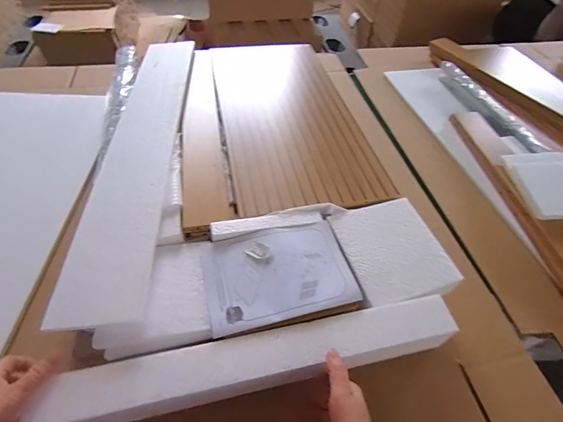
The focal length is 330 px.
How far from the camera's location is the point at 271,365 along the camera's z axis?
42.4 cm

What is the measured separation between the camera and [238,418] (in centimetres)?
49.0

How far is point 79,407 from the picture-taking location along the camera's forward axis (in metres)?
0.39

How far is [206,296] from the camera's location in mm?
485

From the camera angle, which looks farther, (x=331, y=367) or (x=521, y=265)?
(x=521, y=265)

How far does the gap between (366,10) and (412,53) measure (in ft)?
4.82

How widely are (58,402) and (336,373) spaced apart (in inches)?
13.00

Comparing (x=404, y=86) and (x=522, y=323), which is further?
(x=404, y=86)

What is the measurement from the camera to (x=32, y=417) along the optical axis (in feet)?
1.25

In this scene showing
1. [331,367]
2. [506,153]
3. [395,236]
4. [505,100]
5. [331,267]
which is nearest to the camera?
[331,367]

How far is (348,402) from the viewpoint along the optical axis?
373 mm

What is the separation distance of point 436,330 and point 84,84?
4.159ft

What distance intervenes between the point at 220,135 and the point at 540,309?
0.71 metres

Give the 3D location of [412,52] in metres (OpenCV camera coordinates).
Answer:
(0.496, -0.602, 1.241)

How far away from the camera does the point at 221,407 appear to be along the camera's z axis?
49.6 cm

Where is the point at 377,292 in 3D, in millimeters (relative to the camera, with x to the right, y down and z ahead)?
(145, 123, 494)

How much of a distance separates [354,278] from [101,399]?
1.192ft

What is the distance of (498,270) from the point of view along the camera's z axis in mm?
646

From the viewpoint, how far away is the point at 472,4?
6.750 feet

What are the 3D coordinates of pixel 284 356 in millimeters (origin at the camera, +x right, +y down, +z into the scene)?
(3, 191, 431)

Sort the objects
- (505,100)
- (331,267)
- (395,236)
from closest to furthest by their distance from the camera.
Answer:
1. (331,267)
2. (395,236)
3. (505,100)

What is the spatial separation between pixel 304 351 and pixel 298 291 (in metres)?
0.08

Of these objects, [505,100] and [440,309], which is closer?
[440,309]
